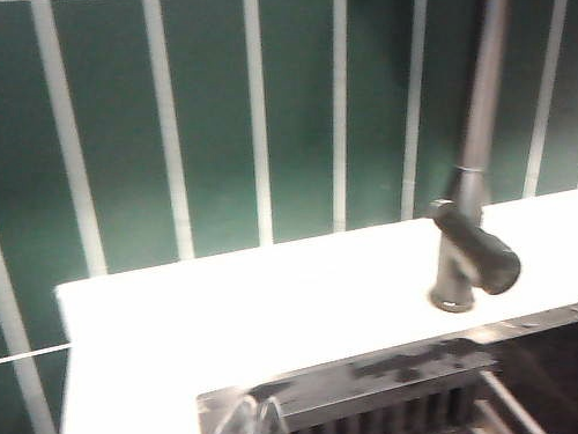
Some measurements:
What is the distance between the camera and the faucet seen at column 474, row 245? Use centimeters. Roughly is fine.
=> ~41 cm
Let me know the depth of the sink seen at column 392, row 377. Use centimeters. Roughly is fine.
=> ~42 cm
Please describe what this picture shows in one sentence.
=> The picture shows a dark faucet mounted on a bright white counter beside a sink area with a dark slatted rack, set against a wall of dark green tiles with pale grout lines.
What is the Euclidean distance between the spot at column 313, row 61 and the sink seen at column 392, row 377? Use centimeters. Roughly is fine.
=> ~28 cm
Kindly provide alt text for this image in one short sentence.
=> A dark faucet stands on a white counter in front of green wall tiles.
